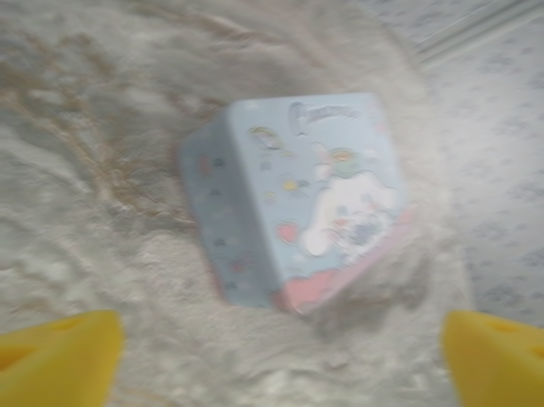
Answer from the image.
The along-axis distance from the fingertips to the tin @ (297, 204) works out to 11.3 cm.
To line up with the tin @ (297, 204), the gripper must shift right.
